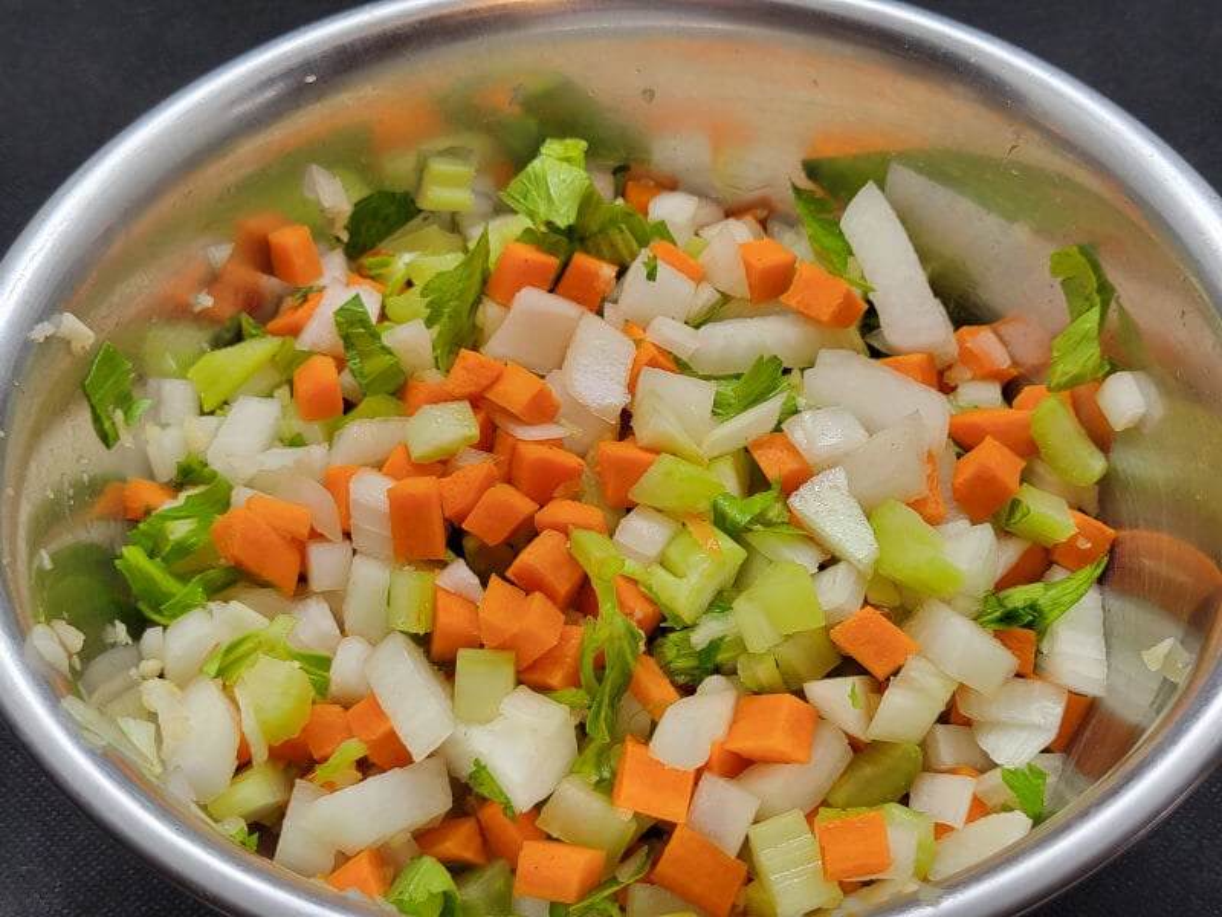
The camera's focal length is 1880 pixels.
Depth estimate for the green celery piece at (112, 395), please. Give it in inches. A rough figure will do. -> That's 14 inches.
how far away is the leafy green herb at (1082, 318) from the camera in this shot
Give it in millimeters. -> It's about 360 millimeters away.
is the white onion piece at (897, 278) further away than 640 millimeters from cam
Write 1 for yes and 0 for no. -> 0
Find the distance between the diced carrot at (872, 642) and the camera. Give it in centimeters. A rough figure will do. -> Looks like 33 centimeters.
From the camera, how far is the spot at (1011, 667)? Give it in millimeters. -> The camera is 332 millimeters from the spot at (1011, 667).
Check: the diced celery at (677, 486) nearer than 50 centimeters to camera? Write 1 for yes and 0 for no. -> 1
